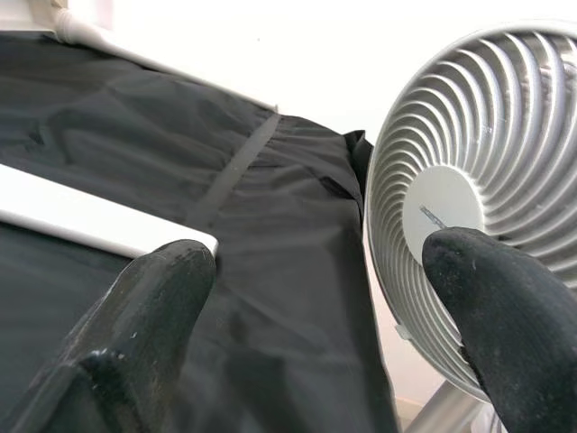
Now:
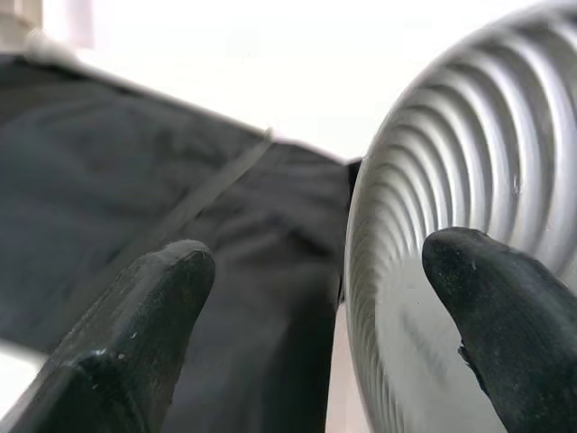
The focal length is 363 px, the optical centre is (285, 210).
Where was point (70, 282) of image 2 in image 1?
[187, 205]
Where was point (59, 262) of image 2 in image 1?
[173, 192]
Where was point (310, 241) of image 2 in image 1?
[334, 186]
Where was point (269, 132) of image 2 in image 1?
[276, 108]
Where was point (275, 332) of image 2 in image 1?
[330, 237]
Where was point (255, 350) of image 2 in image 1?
[322, 245]
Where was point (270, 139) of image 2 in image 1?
[278, 114]
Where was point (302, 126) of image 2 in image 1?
[305, 102]
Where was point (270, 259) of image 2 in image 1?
[311, 196]
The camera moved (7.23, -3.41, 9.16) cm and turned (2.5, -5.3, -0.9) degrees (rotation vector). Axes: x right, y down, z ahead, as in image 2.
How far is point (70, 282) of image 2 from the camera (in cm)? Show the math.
In image 1: (187, 205)
Lens distortion: small
With the camera's turn undone = (187, 205) rotated by (-2.5, 5.3, 0.9) degrees = (222, 220)
Disparity in x = 222 − 70 = 152 px
Pixels from centre = 222 − 285 = -63 px
Depth = (focal length × move right − pixels from centre × move ahead) ÷ disparity = (363 × 7.23 − (-63) × 9.16) ÷ 152 = (2624.49 − (-577.08)) ÷ 152 = 3201.57 ÷ 152 = 21.1 cm
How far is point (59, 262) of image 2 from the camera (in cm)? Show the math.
In image 1: (173, 192)
Lens distortion: small
With the camera's turn undone = (173, 192) rotated by (-2.5, 5.3, 0.9) degrees = (209, 207)
Disparity in x = 209 − 59 = 150 px
Pixels from centre = 209 − 285 = -76 px
Depth = (focal length × move right − pixels from centre × move ahead) ÷ disparity = (363 × 7.23 − (-76) × 9.16) ÷ 150 = (2624.49 − (-696.16)) ÷ 150 = 3320.65 ÷ 150 = 22.1 cm
